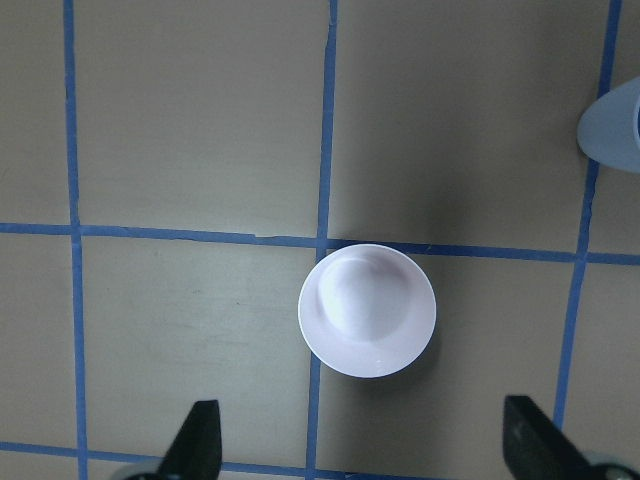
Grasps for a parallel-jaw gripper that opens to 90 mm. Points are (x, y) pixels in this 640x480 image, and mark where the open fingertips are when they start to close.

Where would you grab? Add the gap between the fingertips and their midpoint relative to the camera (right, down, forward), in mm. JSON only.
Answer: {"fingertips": [[401, 300], [442, 296]], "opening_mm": 37, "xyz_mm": [92, 52, 427]}

